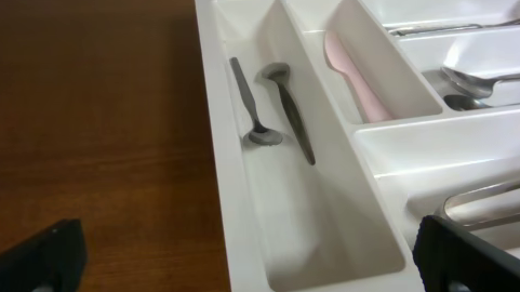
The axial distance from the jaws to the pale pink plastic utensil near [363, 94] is 10 in.
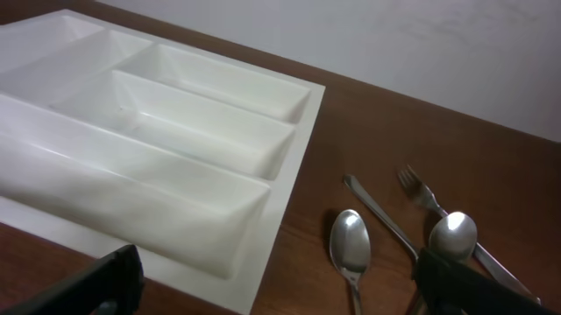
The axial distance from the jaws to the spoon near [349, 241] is 5 in.
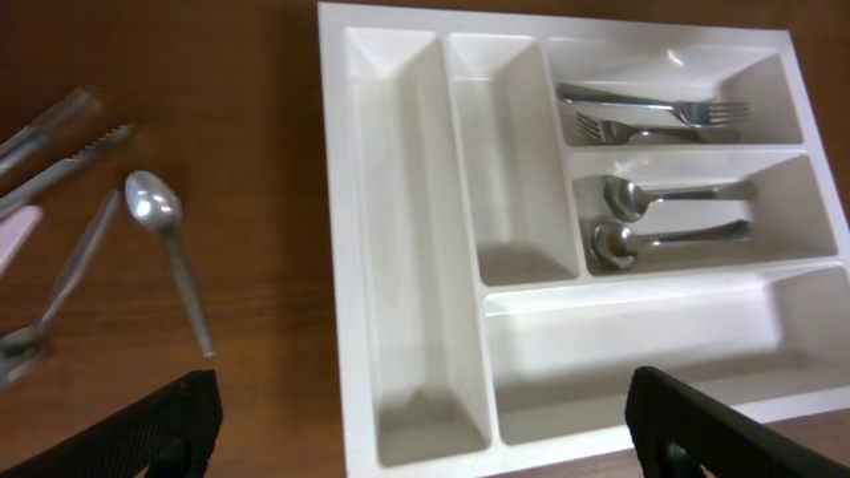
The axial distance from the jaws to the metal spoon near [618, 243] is 10 in.
